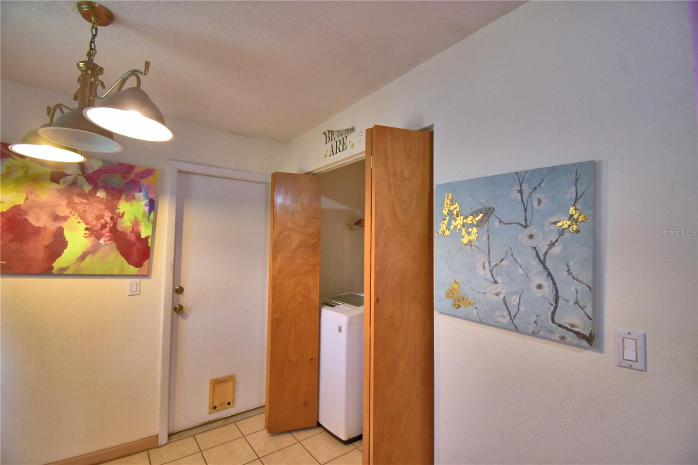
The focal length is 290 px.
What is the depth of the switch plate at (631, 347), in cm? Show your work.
Opposite edges: (631, 330), (631, 368)
Physical size ≈ 11.6 cm
Apparent size = 368 - 330 = 38 px
Depth = focal length × physical size / apparent size = 290 × 11.6 / 38 = 88.5 cm
